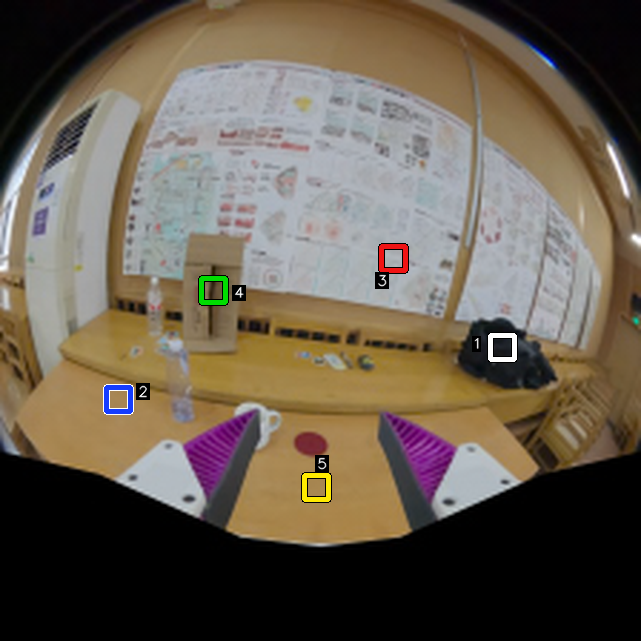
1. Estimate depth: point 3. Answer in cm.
109.7 cm
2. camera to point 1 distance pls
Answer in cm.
91.3 cm
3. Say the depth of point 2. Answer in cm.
52.3 cm
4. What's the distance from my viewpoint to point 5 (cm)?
47.2 cm
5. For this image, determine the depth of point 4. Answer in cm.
88.8 cm
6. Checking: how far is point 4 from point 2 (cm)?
53.8 cm
